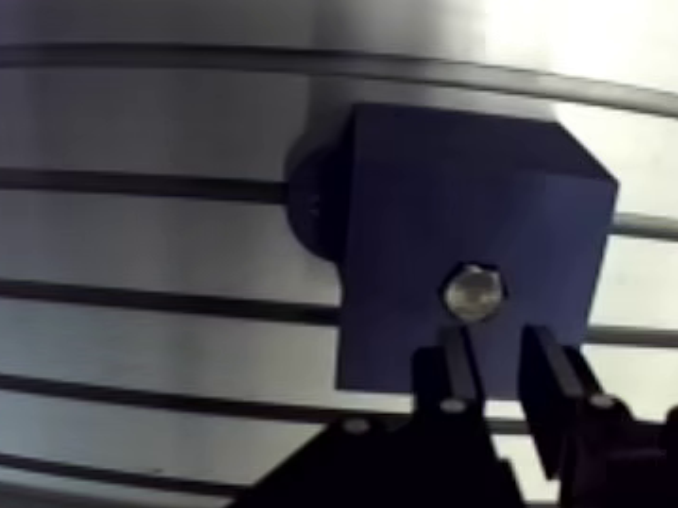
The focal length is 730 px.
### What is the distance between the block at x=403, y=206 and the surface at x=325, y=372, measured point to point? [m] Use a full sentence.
In the real scene, the block at x=403, y=206 and the surface at x=325, y=372 are separated by 0.125 meters, point to point.

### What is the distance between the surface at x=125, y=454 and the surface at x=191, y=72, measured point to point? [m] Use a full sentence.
In the real scene, the surface at x=125, y=454 and the surface at x=191, y=72 are separated by 0.182 meters, point to point.

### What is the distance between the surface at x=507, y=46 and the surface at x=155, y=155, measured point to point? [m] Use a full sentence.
In the real scene, the surface at x=507, y=46 and the surface at x=155, y=155 are separated by 0.134 meters, point to point.

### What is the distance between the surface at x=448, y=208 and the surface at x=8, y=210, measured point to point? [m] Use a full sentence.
In the real scene, the surface at x=448, y=208 and the surface at x=8, y=210 are separated by 0.184 meters, point to point.

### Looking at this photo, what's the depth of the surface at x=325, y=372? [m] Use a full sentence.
From where the picture was taken, the surface at x=325, y=372 is about 0.301 meters away.

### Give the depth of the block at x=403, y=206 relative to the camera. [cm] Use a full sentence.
The range from the camera to the block at x=403, y=206 is 19.6 centimeters.

